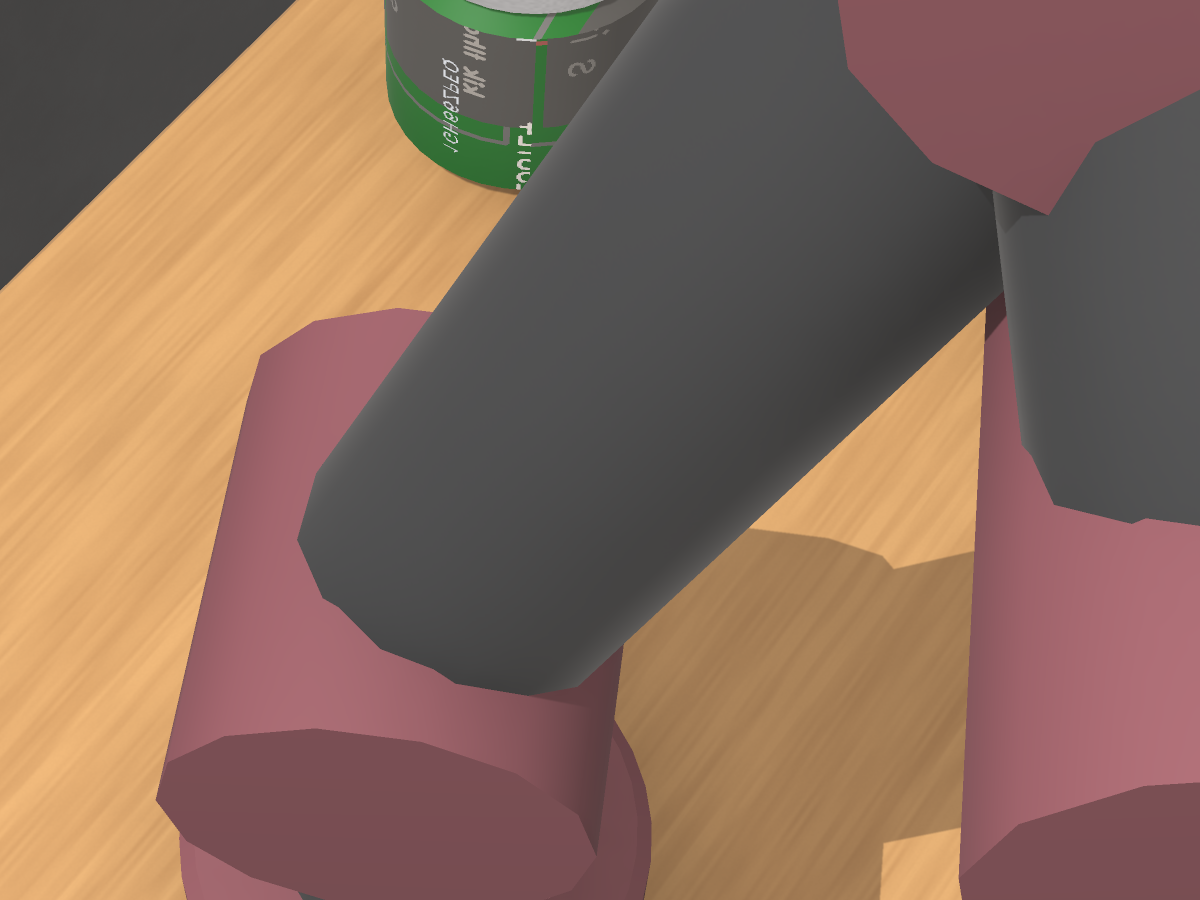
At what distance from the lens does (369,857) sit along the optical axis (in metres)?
0.55

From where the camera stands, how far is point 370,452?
49.3cm

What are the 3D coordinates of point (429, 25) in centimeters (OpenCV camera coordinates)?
(-5.0, -12.6, 75.9)

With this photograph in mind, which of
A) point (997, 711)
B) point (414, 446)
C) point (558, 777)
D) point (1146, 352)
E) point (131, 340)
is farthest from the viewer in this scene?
point (131, 340)

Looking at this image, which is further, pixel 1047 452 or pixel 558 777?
pixel 558 777

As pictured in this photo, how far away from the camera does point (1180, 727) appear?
12.91 inches

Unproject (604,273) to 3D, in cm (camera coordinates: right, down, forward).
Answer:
(0.1, -2.8, 40.9)

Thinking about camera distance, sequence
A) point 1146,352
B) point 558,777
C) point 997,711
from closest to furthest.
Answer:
point 1146,352
point 997,711
point 558,777

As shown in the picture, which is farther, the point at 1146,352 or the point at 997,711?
the point at 997,711

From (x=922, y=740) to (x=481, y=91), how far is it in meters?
0.23

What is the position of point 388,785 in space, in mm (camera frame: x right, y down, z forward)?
(-43, 68, 520)

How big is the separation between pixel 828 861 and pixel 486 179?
0.802ft

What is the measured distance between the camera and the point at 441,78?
77.5 cm

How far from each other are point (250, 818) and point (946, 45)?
28.8 centimetres

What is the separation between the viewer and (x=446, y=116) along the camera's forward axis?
789 millimetres

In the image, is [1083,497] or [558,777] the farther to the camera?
[558,777]

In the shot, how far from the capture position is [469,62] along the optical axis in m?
0.76

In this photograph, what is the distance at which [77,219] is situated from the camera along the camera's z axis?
80.1cm

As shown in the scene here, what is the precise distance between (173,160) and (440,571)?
1.206ft

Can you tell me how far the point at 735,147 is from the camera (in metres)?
0.37

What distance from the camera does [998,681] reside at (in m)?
0.36

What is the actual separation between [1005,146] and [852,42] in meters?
0.03
